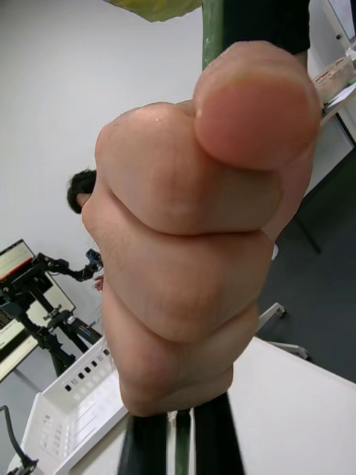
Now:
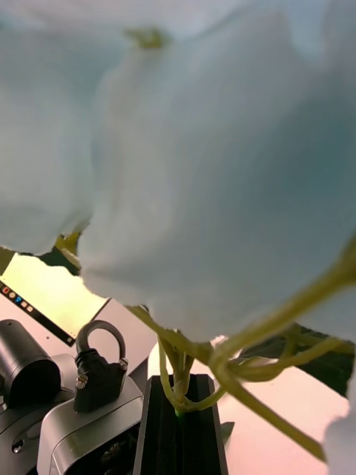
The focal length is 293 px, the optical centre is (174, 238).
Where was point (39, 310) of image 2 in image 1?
out of view
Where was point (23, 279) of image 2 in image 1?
out of view
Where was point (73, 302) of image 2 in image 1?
out of view
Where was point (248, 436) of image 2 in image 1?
out of view
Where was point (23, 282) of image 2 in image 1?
out of view
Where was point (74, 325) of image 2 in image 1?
out of view
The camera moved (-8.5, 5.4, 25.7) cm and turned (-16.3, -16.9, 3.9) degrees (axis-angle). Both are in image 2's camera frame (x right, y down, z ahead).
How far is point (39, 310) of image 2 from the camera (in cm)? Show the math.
In image 1: out of view, so can't triangulate
Estimated depth: about 161.3 cm
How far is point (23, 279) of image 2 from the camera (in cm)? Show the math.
In image 1: out of view, so can't triangulate
Estimated depth: about 159.8 cm
